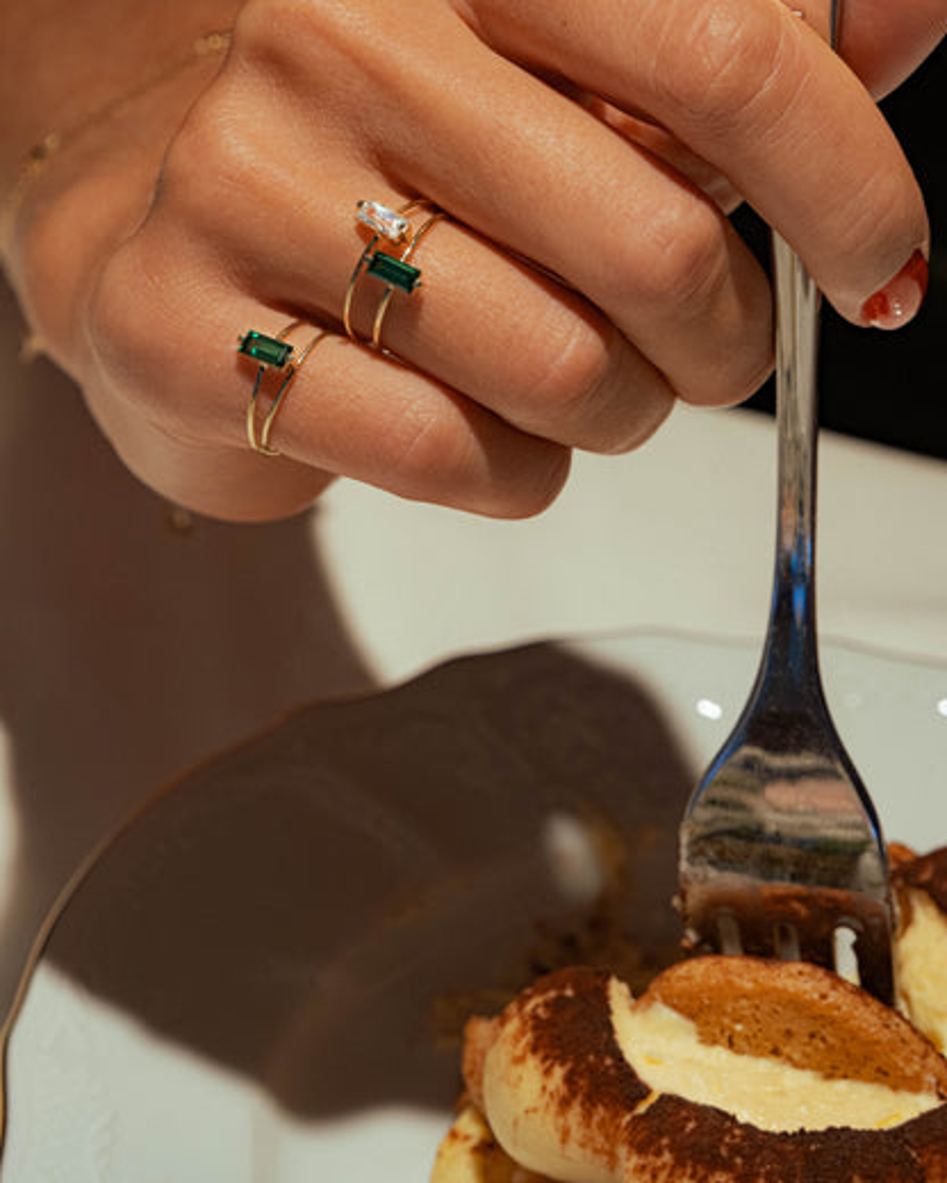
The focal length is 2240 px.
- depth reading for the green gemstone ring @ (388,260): 25.8 cm
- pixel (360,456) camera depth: 27.0 cm
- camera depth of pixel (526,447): 27.5 cm
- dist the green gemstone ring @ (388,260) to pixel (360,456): 2.5 cm
